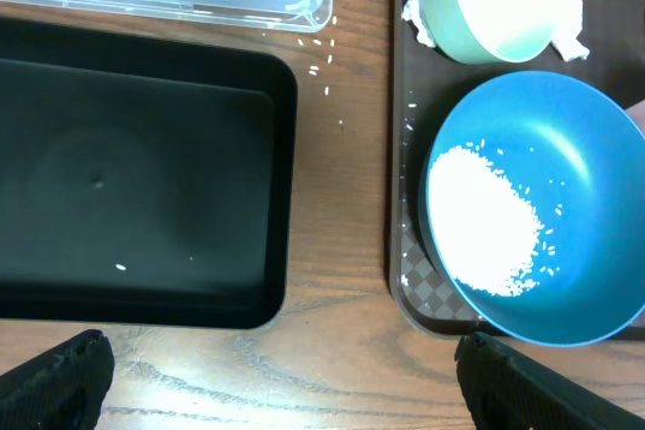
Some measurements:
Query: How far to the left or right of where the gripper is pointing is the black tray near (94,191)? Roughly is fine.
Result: 133 mm to the left
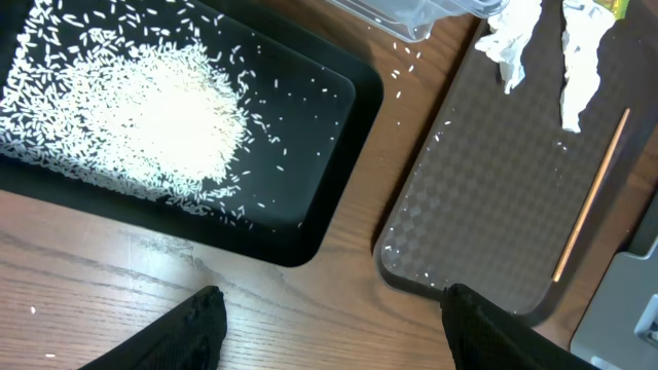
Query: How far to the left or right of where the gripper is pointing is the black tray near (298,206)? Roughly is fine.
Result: 31 mm to the left
